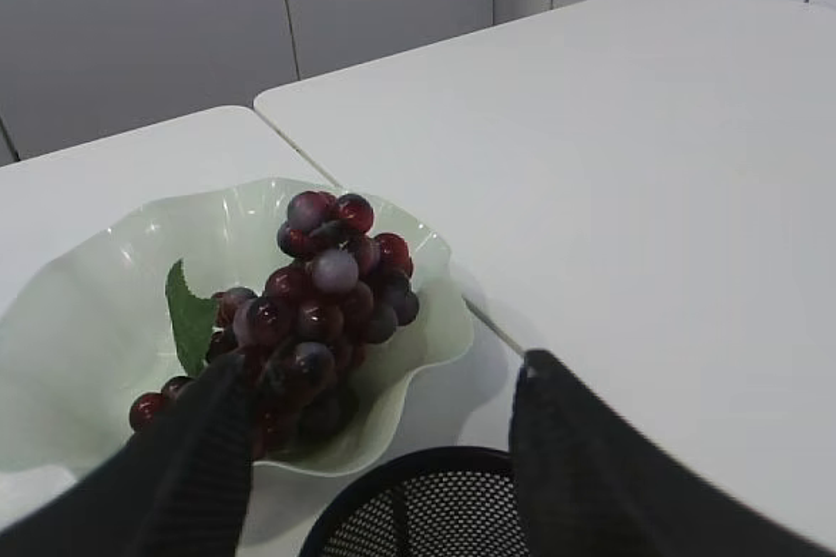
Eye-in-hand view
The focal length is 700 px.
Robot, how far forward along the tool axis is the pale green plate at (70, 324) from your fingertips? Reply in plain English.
The fingertips would come level with the pale green plate at (70, 324) after a forward move of 21.0 centimetres.

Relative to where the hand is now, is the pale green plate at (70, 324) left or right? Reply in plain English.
To line up with the pale green plate at (70, 324), the gripper must shift left.

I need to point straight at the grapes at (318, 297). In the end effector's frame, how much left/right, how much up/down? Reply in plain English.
The in-plane displacement from the gripper axis to the grapes at (318, 297) amounts to 2.1 centimetres left and 6.5 centimetres down.

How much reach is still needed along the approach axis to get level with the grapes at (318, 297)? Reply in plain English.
Moving straight along its axis, the tool tip reaches the level of the grapes at (318, 297) after 13.8 centimetres.

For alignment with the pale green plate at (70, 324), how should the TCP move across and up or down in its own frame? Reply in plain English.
To line the gripper up with the pale green plate at (70, 324) in its own frame, it should move 15.3 centimetres left and 12.1 centimetres down.

